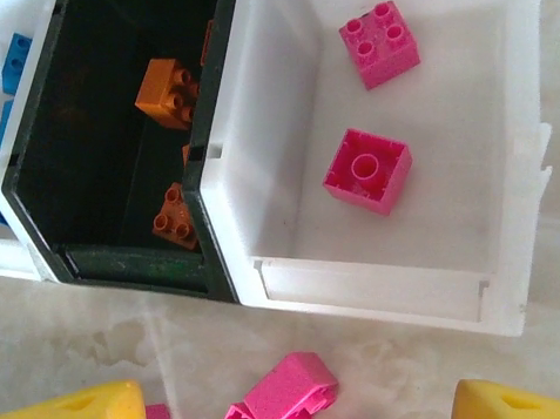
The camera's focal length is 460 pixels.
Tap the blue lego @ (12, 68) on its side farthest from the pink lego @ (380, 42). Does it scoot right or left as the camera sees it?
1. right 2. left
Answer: 1
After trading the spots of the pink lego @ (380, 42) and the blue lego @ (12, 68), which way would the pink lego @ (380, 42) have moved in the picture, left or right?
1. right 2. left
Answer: 2
